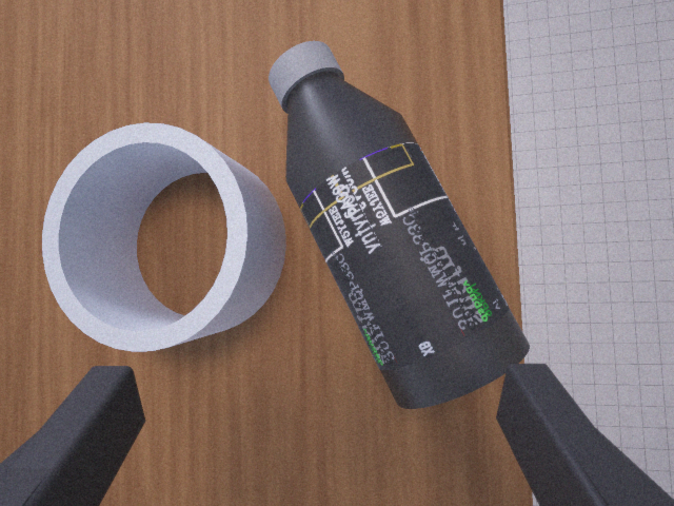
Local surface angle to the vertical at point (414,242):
75°
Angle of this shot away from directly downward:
11°
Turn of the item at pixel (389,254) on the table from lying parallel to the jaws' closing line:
63°
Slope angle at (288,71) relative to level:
19°
